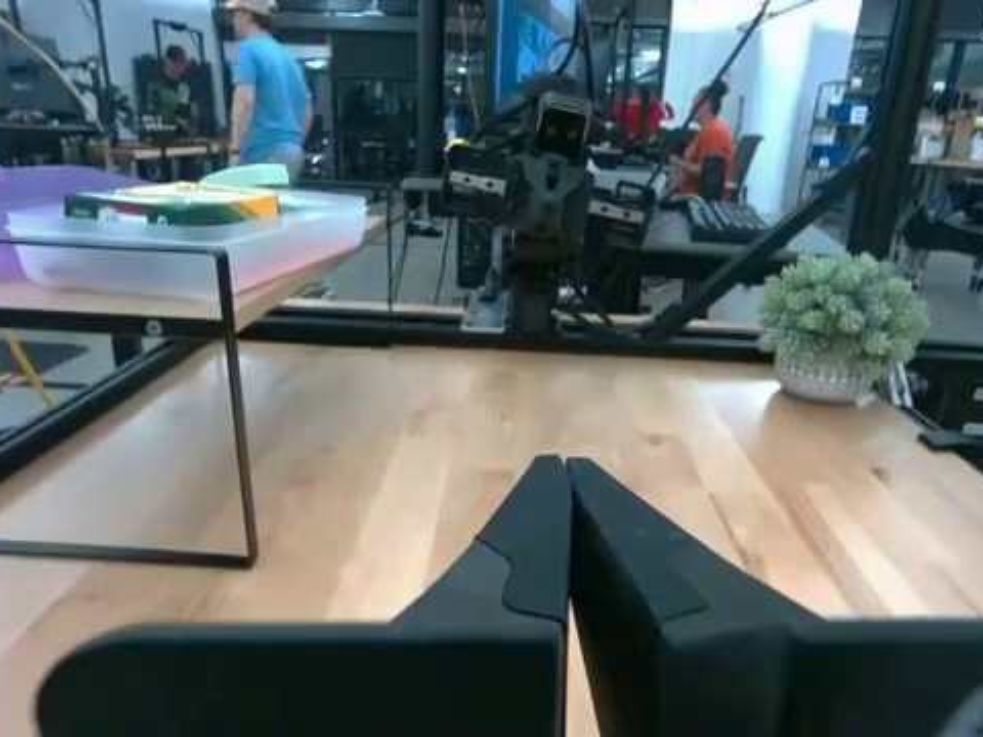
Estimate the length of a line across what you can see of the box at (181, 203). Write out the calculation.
Actual size ≈ 11.9 cm
Endpoints: (66, 203), (277, 203)
Apparent size = 277 - 66 = 211 px
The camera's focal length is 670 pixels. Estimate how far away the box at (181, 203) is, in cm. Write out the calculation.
Depth = focal length · actual size / apparent size = 670 · 11.9 / 211 = 37.8 cm
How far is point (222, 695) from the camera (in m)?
0.04
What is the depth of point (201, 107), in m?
4.20
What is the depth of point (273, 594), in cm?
34.1
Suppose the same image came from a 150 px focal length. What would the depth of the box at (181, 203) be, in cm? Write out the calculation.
Depth = focal length · actual size / apparent size = 150 · 11.9 / 211 = 8.5 cm
